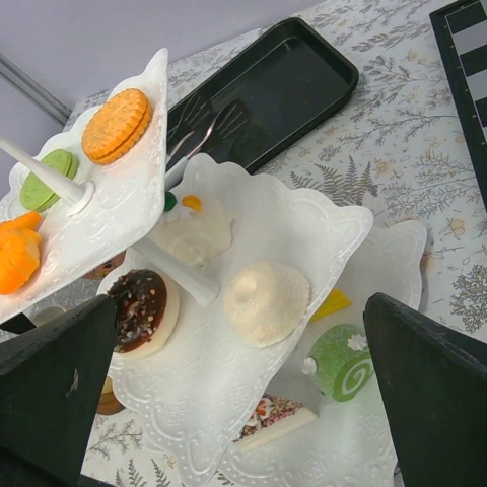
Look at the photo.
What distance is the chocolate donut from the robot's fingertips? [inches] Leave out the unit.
7.6
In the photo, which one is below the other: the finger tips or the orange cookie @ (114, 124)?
the finger tips
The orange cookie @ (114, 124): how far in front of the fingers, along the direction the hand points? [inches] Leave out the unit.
5.0
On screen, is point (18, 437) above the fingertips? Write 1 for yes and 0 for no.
0
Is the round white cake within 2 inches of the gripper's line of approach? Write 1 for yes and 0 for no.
0
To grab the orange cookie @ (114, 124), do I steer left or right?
left
